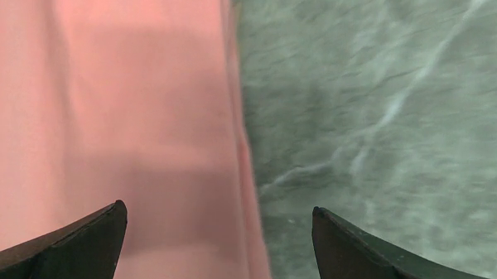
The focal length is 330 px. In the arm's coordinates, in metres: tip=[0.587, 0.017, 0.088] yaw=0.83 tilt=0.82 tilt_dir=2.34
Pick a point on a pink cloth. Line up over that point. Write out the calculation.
Pink cloth: at (103, 95)
Spot straight below the gripper: (216, 199)
Gap right in the picture ≈ -0.063 m
Gap up in the picture ≈ 0.059 m
Picture right, in the arm's axes = (cos(yaw), sin(yaw)) = (cos(0.83), sin(0.83)) = (0.675, 0.738)
Picture up, in the arm's axes = (-sin(yaw), cos(yaw)) = (-0.738, 0.675)
Move = gap right · picture right + gap up · picture up = -0.063 · (0.675, 0.738) + 0.059 · (-0.738, 0.675) = (-0.086, -0.007) m
New position = tip + move = (0.587, 0.017) + (-0.086, -0.007) = (0.501, 0.010) m
Distance to move = √((-0.086)² + (-0.007)²) = 0.086 m
Already lined up (within 0.02 m)? 0.086 ≥ 0.02, so no
